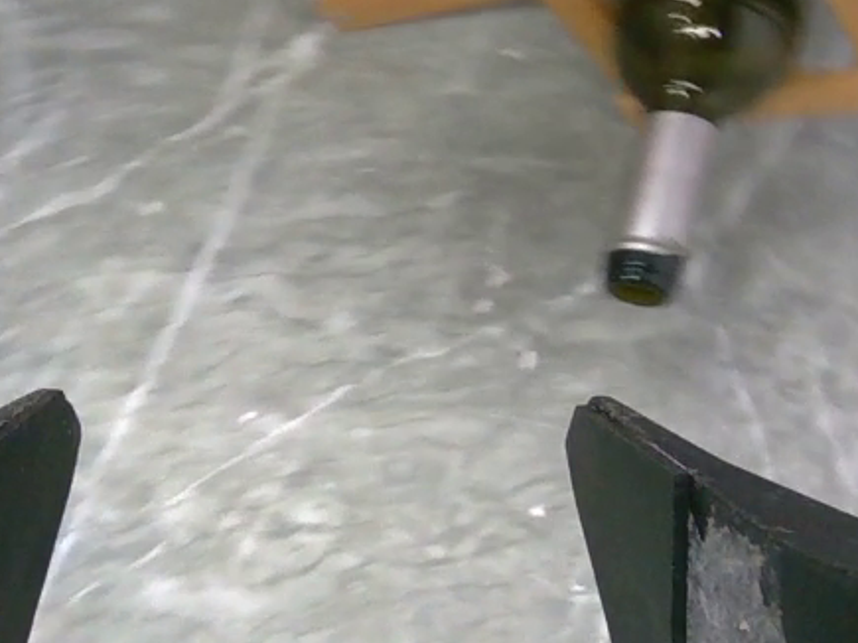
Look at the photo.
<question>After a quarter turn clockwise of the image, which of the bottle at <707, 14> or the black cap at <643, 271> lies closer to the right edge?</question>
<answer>the bottle</answer>
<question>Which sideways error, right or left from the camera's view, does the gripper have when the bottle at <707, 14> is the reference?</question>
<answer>left</answer>
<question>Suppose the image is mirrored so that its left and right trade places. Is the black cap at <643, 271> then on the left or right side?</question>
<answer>left</answer>
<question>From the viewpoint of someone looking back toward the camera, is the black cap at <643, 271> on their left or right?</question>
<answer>left</answer>
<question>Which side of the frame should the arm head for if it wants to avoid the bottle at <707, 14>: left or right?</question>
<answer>left</answer>
